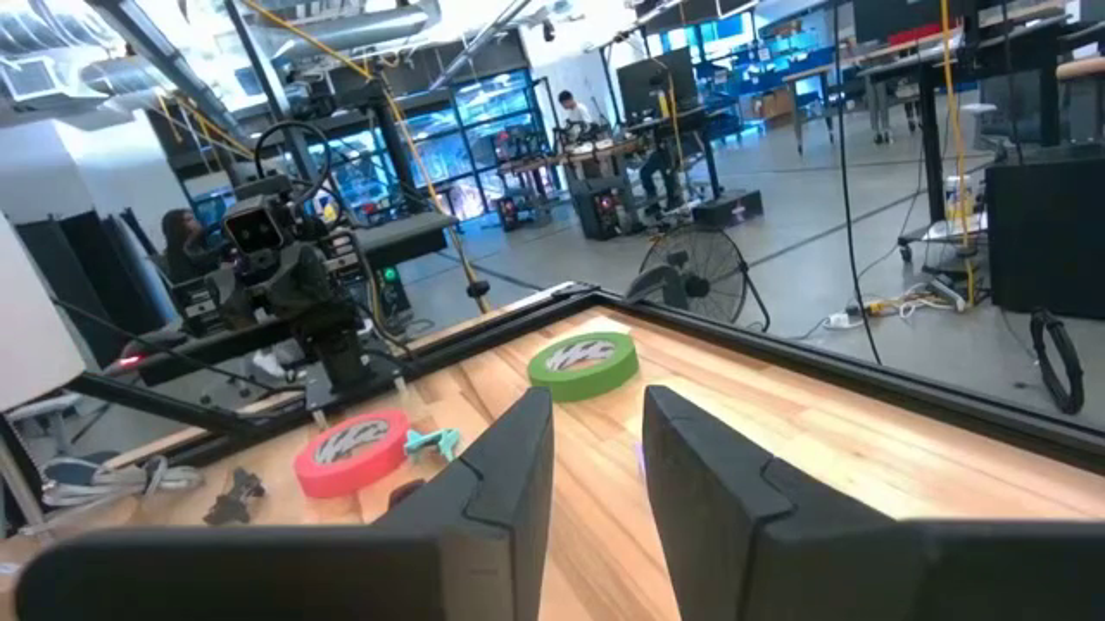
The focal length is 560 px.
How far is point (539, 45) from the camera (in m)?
5.328
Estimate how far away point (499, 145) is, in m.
5.462
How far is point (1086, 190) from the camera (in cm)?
180.7
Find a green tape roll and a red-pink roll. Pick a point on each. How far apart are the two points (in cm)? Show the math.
Green tape roll: pixel (577, 380), depth ≈ 56.4 cm
Red-pink roll: pixel (328, 475), depth ≈ 51.5 cm
Offset across the image ≈ 24.5 cm
Depth offset = 56.4 - 51.5 = 4.9 cm
Distance = sqrt(offset across the image^2 + depth offset^2) = sqrt(24.5^2 + 4.9^2) = 25.0 cm
